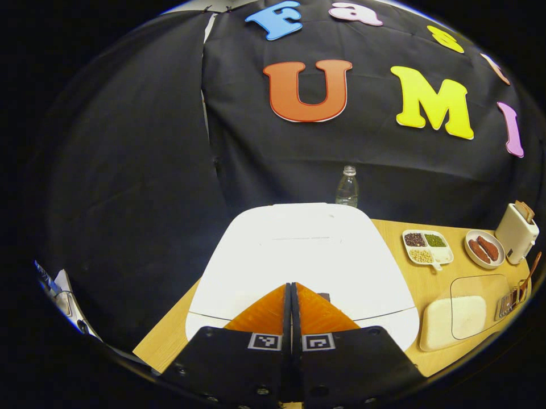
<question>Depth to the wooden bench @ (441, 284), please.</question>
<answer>~23.0 centimeters</answer>
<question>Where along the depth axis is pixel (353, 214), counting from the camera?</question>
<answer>~27.3 centimeters</answer>
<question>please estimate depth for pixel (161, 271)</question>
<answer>~61.1 centimeters</answer>
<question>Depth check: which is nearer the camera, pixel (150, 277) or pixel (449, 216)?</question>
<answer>pixel (449, 216)</answer>
